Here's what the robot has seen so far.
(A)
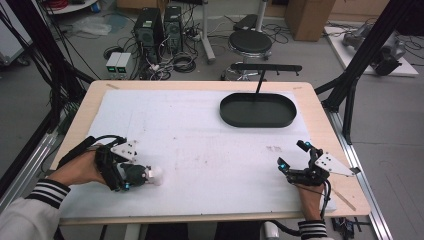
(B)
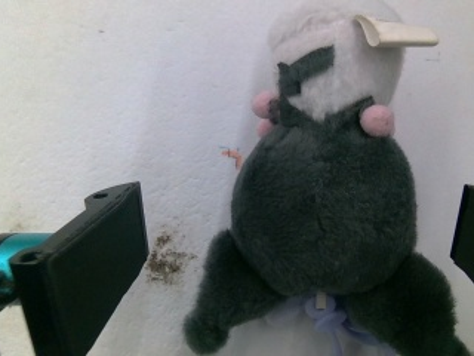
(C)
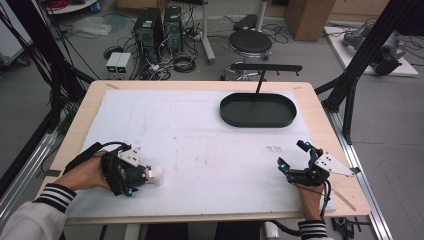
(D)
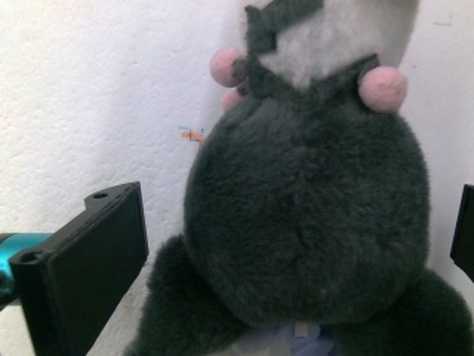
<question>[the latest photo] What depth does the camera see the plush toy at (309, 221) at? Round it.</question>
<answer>0.06 meters.</answer>
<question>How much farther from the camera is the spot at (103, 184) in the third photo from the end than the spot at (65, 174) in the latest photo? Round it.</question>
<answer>0.03 meters.</answer>
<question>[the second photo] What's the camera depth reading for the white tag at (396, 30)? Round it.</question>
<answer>0.09 meters.</answer>
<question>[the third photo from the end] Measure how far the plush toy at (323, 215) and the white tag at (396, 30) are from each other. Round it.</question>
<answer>0.06 meters.</answer>
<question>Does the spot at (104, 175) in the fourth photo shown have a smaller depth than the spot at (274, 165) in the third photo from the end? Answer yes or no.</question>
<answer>No.</answer>
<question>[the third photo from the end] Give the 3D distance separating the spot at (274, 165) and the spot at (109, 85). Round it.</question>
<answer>0.11 meters.</answer>
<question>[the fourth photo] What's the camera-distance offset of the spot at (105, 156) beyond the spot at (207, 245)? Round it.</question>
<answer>0.05 meters.</answer>
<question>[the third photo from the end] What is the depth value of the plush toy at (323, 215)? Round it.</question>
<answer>0.09 meters.</answer>
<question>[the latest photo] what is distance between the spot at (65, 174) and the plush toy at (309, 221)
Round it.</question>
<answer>0.10 meters.</answer>
